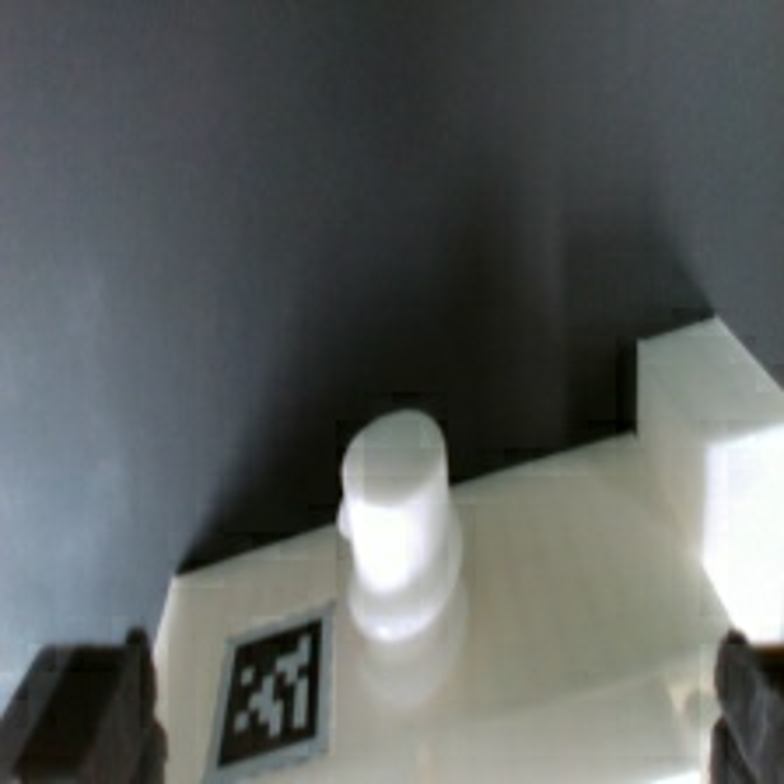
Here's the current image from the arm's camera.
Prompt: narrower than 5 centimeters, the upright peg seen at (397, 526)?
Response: Yep.

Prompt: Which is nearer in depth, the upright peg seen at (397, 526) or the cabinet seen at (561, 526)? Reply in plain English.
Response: The upright peg sits closer.

